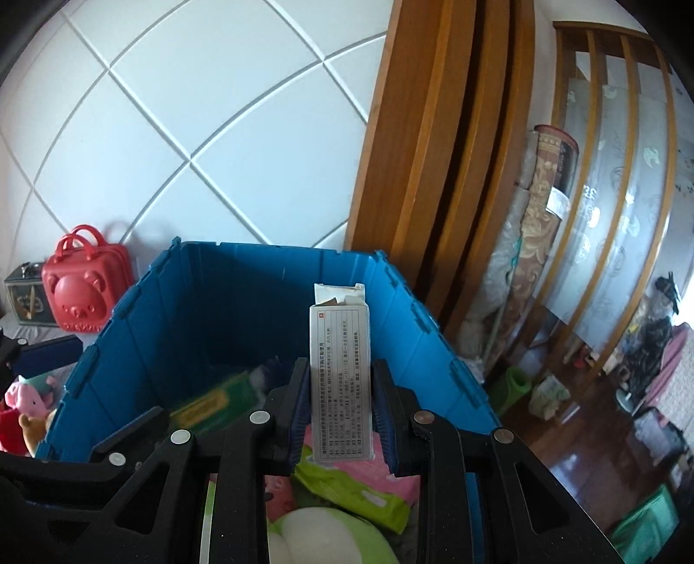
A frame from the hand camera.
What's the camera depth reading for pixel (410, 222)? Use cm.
Estimated at 64.2 cm.
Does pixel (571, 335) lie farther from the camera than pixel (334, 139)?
yep
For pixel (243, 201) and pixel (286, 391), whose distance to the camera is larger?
Farther: pixel (243, 201)
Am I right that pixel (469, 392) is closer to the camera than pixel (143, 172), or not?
yep
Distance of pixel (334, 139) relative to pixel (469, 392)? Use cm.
Around 64.8 cm.
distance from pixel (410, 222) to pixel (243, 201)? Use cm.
That's roughly 43.4 cm.
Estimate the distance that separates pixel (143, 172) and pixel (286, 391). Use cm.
It's about 72.1 cm.
